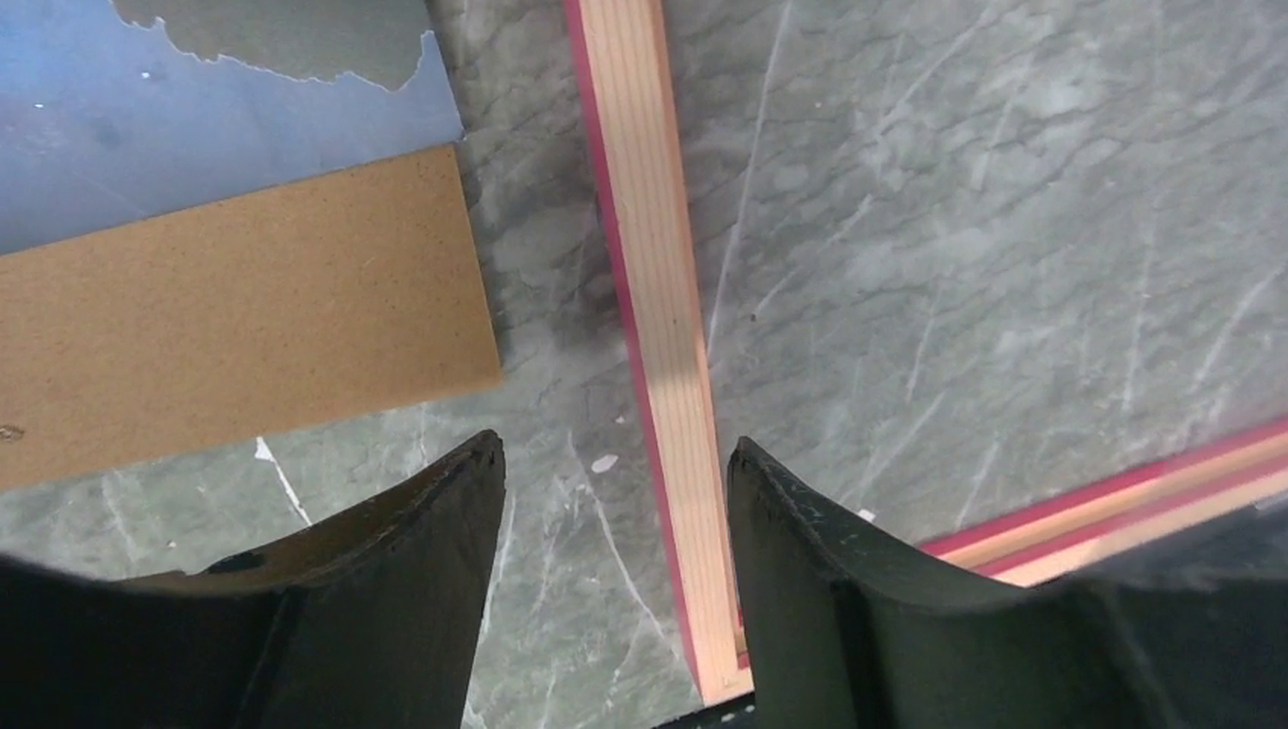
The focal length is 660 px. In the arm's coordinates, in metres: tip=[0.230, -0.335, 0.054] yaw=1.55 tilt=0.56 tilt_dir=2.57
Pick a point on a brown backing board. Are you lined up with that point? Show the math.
Brown backing board: at (275, 310)
Where the gripper would land: (576, 374)
Offset right in the image ≈ -0.072 m
Offset up in the image ≈ 0.027 m
Image right, in the arm's axes = (cos(yaw), sin(yaw)) = (cos(1.55), sin(1.55)) = (0.021, 1.000)
Image up, in the arm's axes = (-sin(yaw), cos(yaw)) = (-1.000, 0.021)
Move = offset right × image right + offset up × image up = -0.072 × (0.021, 1.000) + 0.027 × (-1.000, 0.021) = (-0.029, -0.071) m
Goal = tip + move = (0.230, -0.335) + (-0.029, -0.071) = (0.201, -0.406) m
Length of the move = √((-0.029)² + (-0.071)²) = 0.077 m
Lined up (within 0.02 m)? 0.077 ≥ 0.02, so no
